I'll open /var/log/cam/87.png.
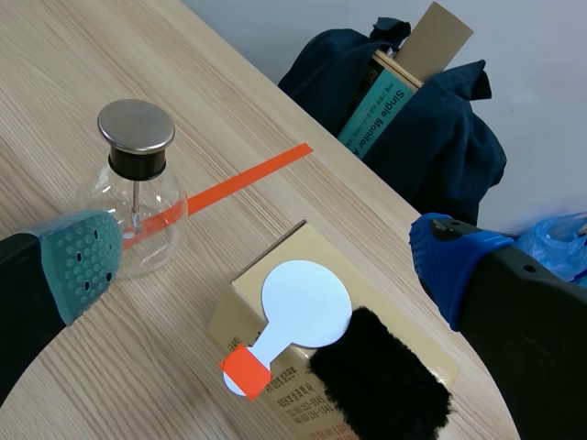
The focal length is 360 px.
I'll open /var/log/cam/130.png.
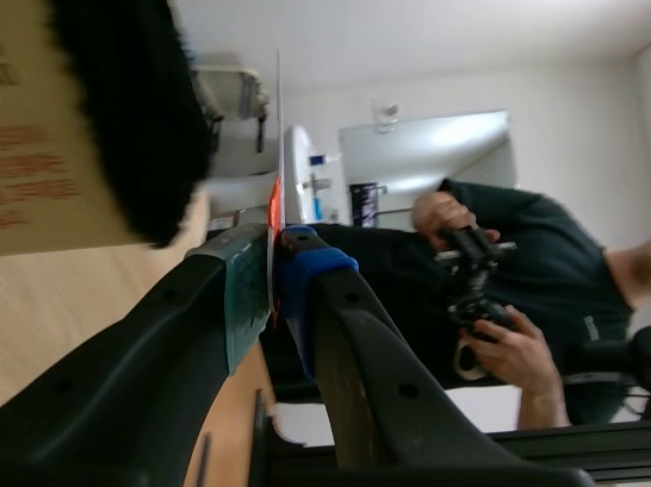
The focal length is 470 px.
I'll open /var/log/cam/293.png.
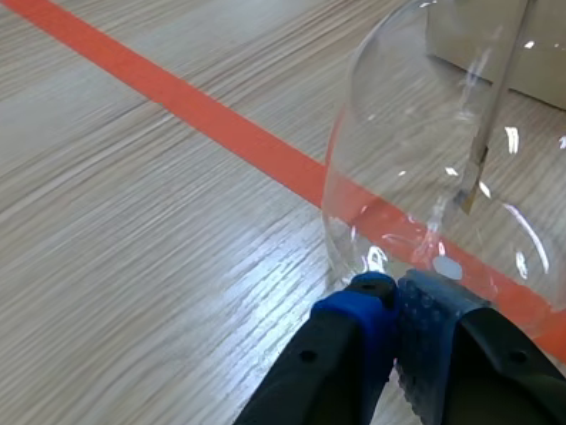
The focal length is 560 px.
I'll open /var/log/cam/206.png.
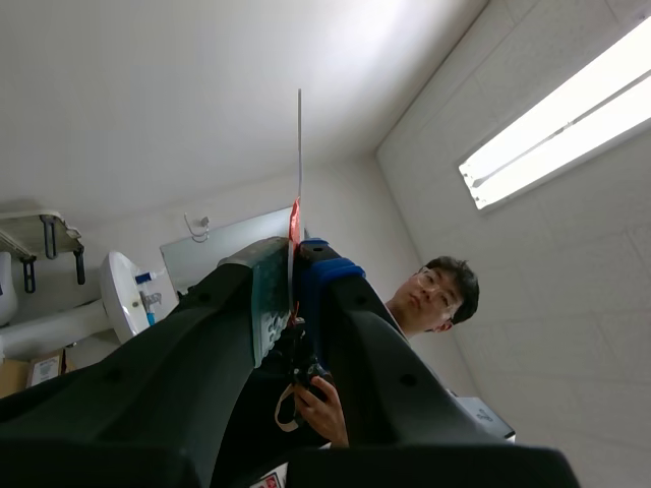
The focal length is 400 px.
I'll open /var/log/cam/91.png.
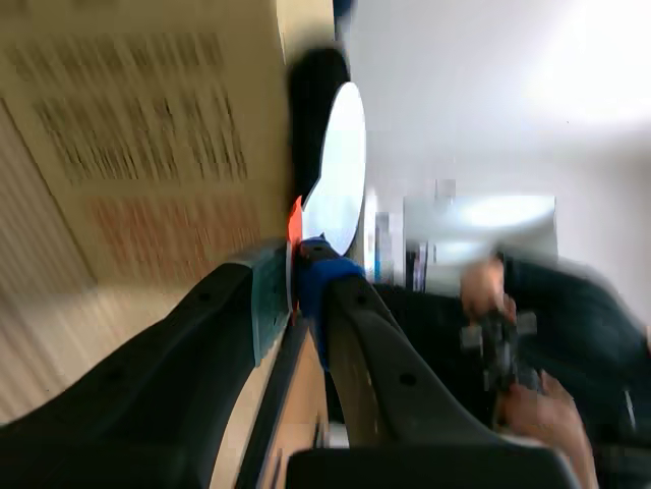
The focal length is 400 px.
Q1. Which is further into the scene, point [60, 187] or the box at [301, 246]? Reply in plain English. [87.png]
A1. Between point [60, 187] and the box at [301, 246], the greater distance from the camera belongs to point [60, 187].

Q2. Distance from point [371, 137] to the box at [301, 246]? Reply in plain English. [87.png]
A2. The distance of the box at [301, 246] from point [371, 137] is about 38.6 centimeters.

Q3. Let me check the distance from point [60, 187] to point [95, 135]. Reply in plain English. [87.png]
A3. A straight line from point [60, 187] to point [95, 135] would be 8.7 centimeters long.

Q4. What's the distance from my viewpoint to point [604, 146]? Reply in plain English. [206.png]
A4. Seen from the camera, point [604, 146] lies at a depth of 134.0 centimeters.

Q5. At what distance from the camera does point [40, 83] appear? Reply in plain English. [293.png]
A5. From where the picture was taken, point [40, 83] is about 29.1 centimeters away.

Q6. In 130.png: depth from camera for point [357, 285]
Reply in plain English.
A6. The distance from the camera to point [357, 285] is 9.7 centimeters.

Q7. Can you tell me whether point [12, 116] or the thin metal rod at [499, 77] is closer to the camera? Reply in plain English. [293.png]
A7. For point [12, 116] versus the thin metal rod at [499, 77], closer to the camera is the thin metal rod at [499, 77].

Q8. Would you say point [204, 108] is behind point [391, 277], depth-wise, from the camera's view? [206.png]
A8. nope

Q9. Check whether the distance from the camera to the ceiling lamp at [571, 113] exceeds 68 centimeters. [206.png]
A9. yep

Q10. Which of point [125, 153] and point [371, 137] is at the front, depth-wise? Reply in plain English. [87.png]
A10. Of point [371, 137] and point [125, 153], the one nearer the lens is point [125, 153].

